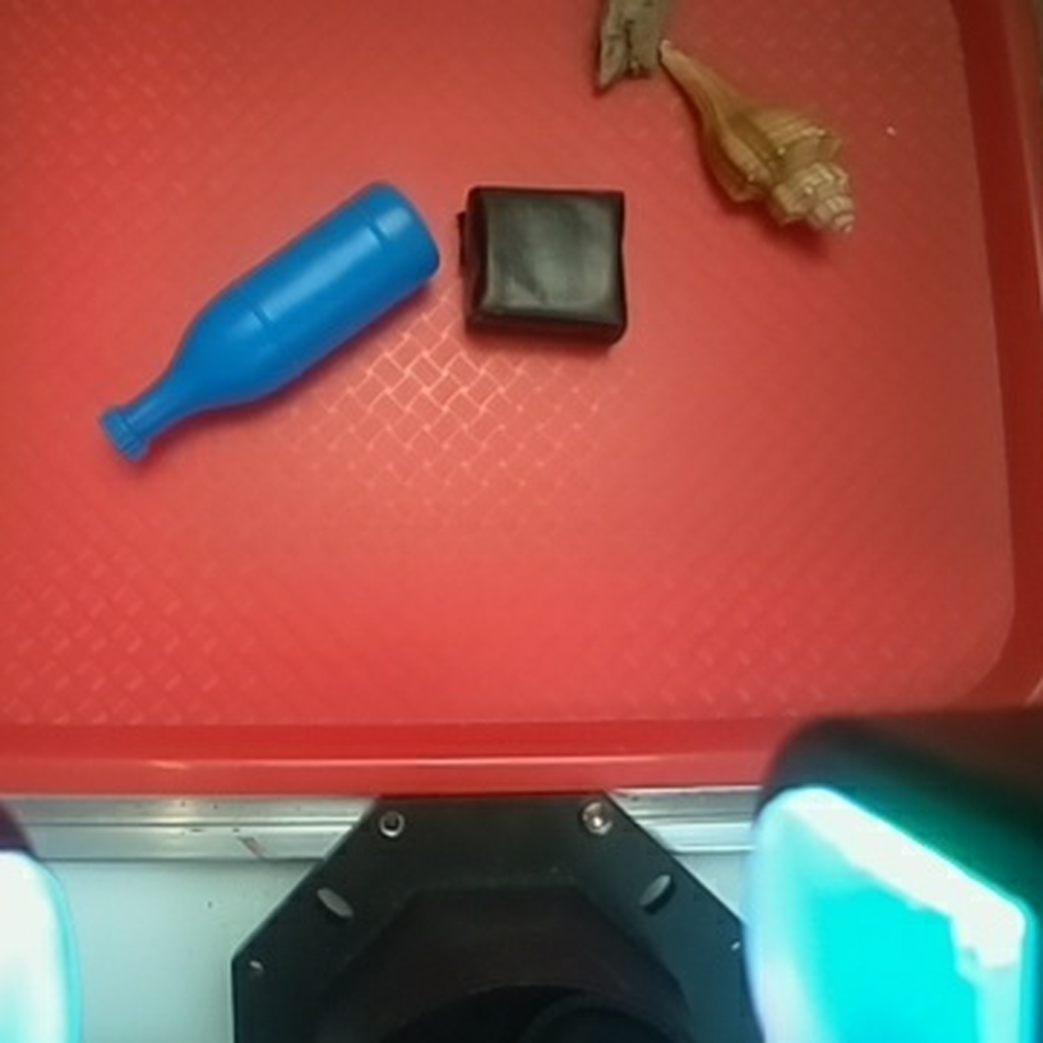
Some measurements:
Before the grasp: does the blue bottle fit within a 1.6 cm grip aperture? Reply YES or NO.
NO
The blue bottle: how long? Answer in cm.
~11.6 cm
